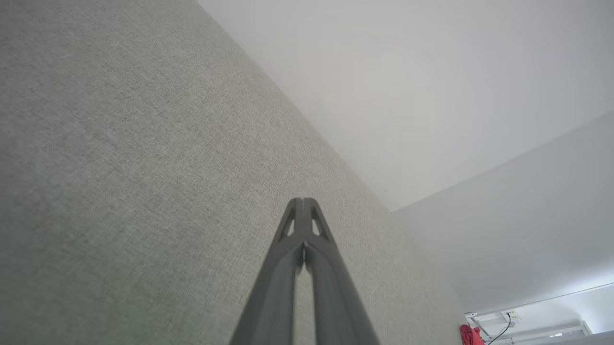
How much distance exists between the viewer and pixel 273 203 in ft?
0.76

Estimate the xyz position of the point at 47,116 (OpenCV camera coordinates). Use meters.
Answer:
(-0.157, -0.029, 0.133)

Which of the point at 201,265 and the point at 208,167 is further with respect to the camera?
the point at 208,167

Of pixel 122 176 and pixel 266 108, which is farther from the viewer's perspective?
pixel 266 108

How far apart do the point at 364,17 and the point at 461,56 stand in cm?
24.0

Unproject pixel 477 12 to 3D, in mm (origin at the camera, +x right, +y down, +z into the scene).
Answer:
(352, -313, 464)

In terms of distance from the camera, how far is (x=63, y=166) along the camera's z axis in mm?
128

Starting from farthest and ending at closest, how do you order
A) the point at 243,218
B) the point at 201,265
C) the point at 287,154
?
the point at 287,154 > the point at 243,218 > the point at 201,265

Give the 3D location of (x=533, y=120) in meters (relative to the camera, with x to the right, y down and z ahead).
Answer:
(0.574, -0.108, 0.568)

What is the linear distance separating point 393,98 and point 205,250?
0.58 m

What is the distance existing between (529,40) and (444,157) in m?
0.33

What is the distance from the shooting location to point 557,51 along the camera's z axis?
459mm

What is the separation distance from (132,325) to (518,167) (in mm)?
893

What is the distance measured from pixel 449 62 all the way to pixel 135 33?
0.60 meters

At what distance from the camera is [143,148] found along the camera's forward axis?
16.8 cm

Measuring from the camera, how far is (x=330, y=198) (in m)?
0.32

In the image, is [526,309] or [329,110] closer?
[329,110]

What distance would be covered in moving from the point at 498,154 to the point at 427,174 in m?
0.19

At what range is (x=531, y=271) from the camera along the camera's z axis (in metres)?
0.90

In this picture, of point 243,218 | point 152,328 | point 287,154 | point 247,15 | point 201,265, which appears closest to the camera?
point 152,328

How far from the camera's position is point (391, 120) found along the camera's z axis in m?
0.65

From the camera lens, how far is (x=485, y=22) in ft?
1.55

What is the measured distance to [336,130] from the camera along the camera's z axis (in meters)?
0.69
